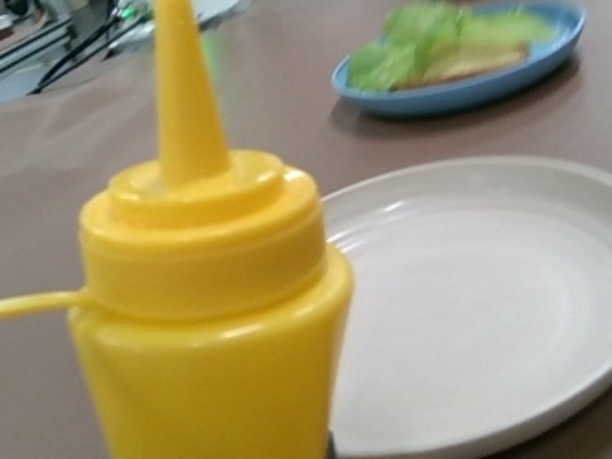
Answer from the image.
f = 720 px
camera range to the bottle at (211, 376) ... 3 inches
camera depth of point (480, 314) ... 12 inches
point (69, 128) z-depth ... 32 inches
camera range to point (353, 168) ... 19 inches
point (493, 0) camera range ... 29 inches
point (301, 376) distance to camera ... 4 inches
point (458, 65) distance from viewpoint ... 21 inches
